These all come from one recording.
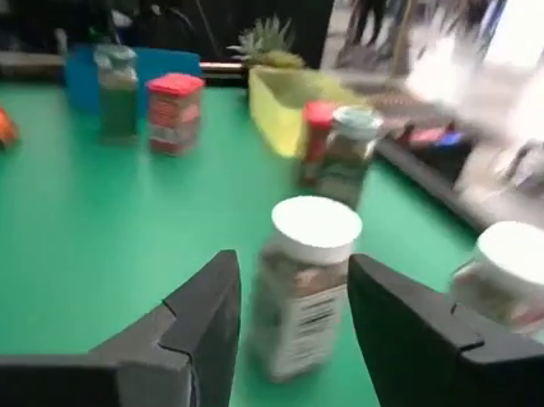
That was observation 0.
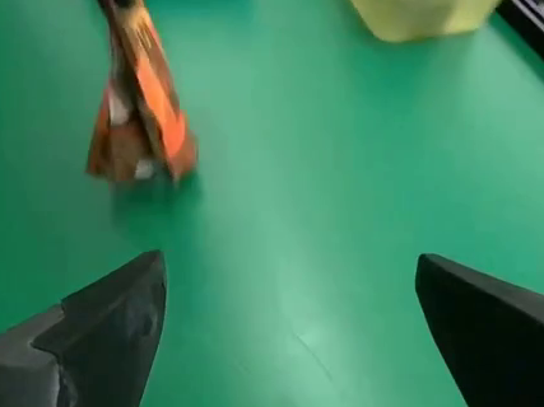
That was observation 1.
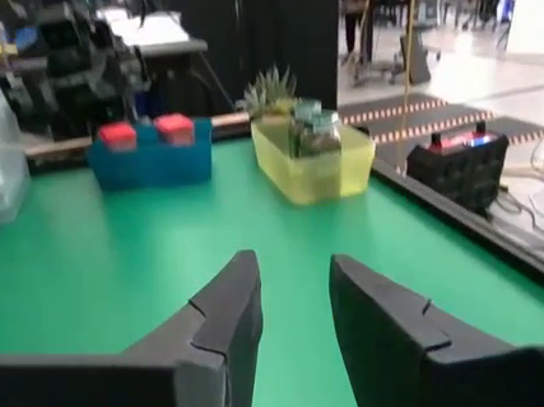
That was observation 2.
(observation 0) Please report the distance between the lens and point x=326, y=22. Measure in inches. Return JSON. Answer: {"answer_in": 88.9}
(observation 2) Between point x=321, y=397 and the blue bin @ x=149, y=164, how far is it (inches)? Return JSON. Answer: {"answer_in": 16.5}
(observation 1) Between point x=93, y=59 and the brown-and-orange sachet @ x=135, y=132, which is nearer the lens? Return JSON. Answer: {"answer": "brown-and-orange sachet @ x=135, y=132"}
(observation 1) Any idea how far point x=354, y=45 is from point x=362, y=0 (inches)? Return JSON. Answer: {"answer_in": 1.9}
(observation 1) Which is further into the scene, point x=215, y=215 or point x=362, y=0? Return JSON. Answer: {"answer": "point x=362, y=0"}
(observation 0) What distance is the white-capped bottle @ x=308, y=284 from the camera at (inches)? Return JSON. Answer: {"answer_in": 8.3}
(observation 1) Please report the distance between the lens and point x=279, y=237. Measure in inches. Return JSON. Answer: {"answer_in": 10.5}
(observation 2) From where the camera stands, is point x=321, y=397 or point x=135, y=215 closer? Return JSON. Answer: {"answer": "point x=321, y=397"}
